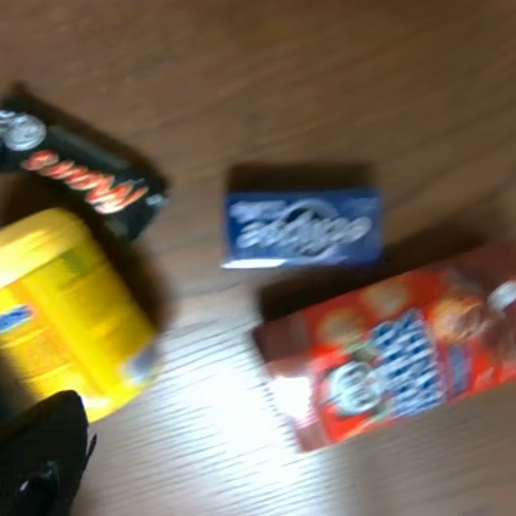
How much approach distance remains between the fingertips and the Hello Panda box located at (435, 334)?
12.0cm or so.
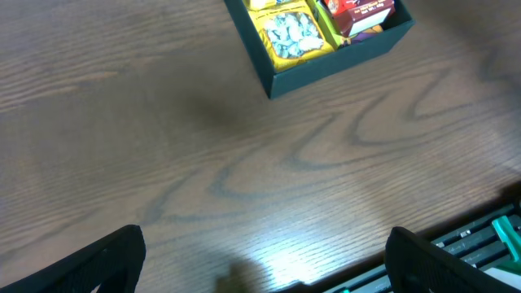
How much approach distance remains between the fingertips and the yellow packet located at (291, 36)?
33.0cm or so.
